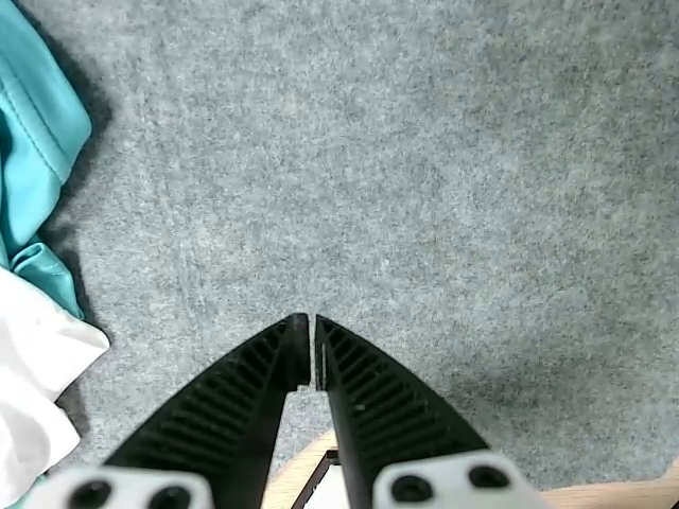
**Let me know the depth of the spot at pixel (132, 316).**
253 mm

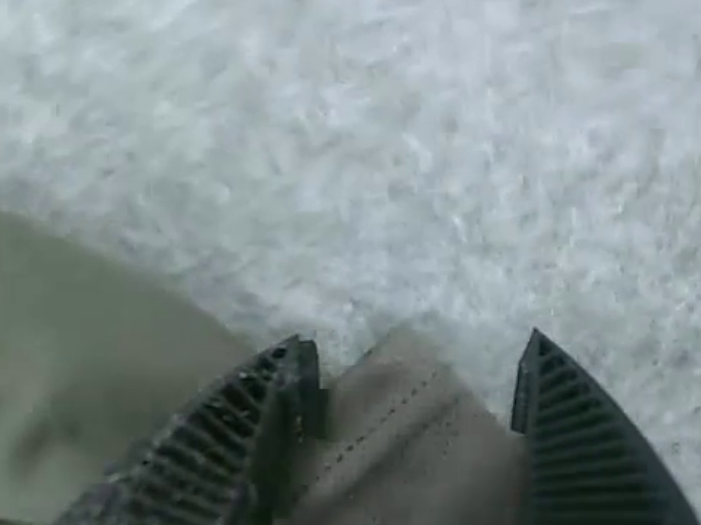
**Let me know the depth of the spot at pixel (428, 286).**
147 mm

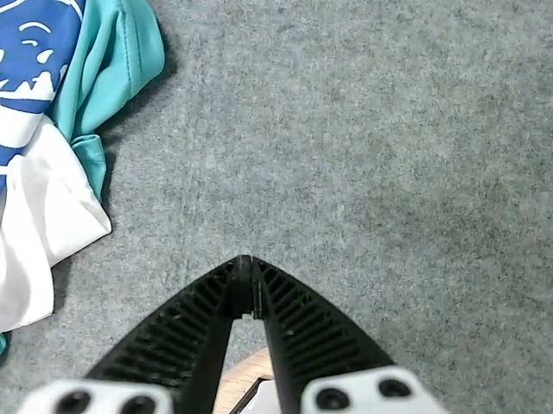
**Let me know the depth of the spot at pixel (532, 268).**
230 mm

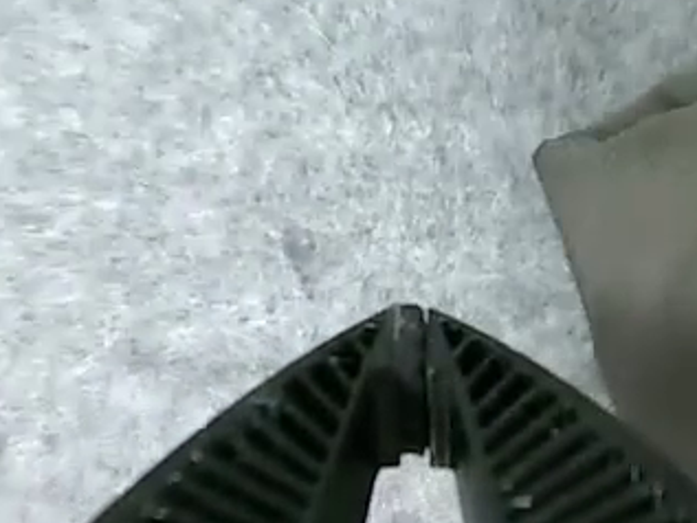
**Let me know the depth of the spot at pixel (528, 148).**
160 mm

